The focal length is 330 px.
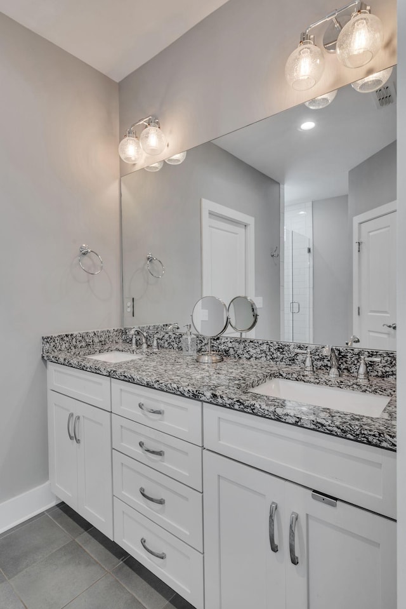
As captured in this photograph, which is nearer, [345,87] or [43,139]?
[345,87]

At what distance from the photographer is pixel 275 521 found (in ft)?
3.05

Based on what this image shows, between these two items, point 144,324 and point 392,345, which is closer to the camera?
point 392,345

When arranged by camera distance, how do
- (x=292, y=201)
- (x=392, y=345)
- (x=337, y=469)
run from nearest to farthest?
1. (x=337, y=469)
2. (x=392, y=345)
3. (x=292, y=201)

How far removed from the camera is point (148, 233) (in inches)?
85.5

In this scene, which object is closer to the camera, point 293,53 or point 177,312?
point 293,53

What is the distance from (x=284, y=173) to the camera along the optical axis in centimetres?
154

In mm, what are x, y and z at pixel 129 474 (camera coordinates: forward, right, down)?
(1383, -310, 720)

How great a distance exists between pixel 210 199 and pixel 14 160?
1090mm

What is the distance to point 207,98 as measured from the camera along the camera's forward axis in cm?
178

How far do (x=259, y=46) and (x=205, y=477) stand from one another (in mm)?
1884

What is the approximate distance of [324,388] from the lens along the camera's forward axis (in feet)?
3.95

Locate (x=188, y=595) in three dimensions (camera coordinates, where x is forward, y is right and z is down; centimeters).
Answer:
(116, -5, 103)

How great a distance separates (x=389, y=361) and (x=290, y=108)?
3.81 ft

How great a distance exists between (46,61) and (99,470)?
2280 millimetres

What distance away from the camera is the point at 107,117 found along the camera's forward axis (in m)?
2.25

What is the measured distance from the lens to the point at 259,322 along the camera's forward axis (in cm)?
165

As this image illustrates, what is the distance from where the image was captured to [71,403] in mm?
1717

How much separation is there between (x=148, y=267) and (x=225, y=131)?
932 millimetres

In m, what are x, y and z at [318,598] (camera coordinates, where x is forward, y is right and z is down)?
(0.87, 0.31, 0.78)

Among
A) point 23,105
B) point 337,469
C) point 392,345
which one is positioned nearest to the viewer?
point 337,469

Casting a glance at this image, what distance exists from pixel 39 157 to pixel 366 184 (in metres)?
1.75

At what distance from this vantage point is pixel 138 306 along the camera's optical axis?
2.26m
